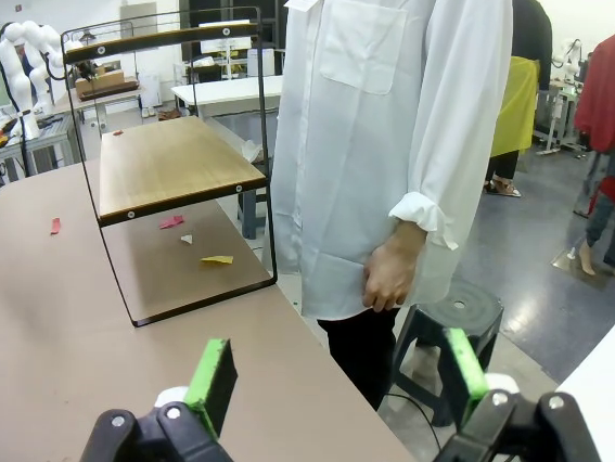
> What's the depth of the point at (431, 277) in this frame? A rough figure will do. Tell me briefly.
606 mm from the camera.
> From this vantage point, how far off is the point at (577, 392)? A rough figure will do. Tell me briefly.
Roughly 349 mm.
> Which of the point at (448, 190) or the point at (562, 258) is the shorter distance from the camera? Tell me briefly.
Going with the point at (448, 190).
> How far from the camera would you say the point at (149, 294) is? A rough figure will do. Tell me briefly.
The camera is 529 mm from the point at (149, 294).
